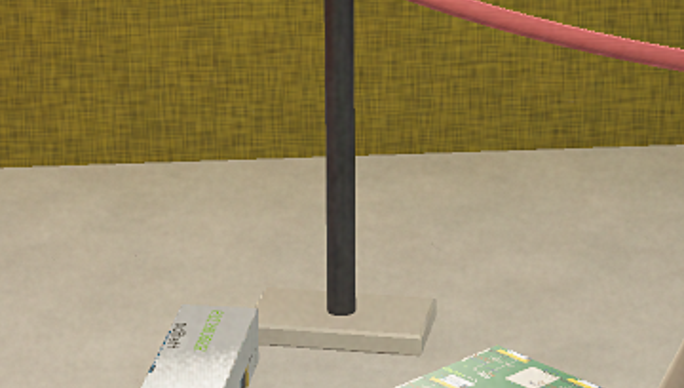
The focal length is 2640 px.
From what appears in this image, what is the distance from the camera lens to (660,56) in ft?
5.300

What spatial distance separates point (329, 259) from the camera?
1.705 m

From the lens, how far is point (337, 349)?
169.9 centimetres

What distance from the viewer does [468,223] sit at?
190.6cm

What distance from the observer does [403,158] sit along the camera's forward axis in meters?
2.032
